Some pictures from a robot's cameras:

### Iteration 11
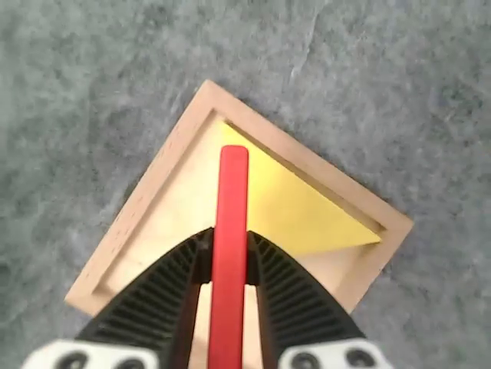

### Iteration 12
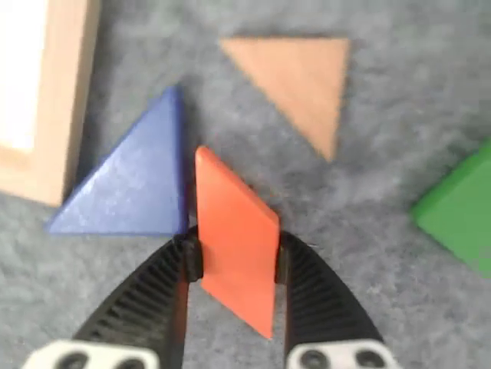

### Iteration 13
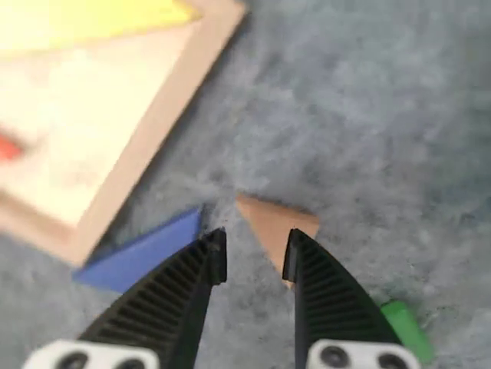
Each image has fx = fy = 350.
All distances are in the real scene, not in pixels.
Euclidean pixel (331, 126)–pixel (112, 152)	3 inches
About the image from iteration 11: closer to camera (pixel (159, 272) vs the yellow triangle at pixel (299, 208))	pixel (159, 272)
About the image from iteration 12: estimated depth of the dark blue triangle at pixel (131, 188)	4 inches
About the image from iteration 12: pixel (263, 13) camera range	4 inches
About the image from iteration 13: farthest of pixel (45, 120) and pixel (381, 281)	pixel (381, 281)
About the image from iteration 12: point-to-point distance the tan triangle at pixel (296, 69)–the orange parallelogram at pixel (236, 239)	2 inches
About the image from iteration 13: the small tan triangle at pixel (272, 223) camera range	5 inches
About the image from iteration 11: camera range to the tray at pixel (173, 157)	6 inches
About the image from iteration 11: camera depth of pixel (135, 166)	7 inches
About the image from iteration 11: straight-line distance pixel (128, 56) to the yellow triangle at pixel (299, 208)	4 inches
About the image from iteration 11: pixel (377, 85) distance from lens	7 inches
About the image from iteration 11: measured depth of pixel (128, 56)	6 inches
